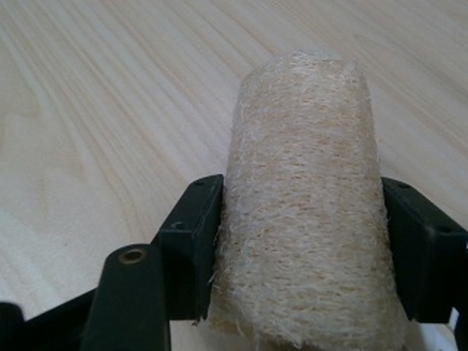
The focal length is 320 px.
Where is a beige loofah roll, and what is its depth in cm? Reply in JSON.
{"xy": [303, 291], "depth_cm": 6.9}
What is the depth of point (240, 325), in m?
0.07
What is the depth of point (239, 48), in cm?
17.2
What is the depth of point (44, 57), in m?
0.16
